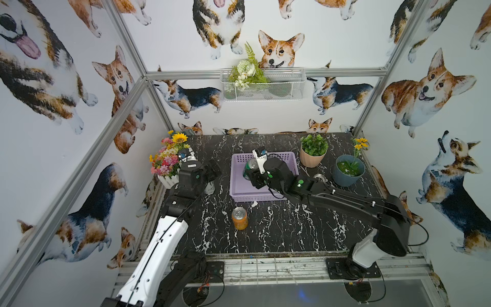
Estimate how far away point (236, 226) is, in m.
0.834
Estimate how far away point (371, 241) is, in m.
0.532
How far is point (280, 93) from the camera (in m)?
0.984
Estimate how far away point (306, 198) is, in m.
0.547
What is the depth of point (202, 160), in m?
1.119
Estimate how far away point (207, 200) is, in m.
0.955
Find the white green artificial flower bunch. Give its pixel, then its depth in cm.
(241, 80), 81.2 cm
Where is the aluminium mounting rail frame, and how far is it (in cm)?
(411, 268), 76.9 cm
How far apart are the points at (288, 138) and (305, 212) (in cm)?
49.2
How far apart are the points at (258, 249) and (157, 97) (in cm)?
91.3
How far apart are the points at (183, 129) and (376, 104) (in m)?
1.157
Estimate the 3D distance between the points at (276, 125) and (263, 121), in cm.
9.5
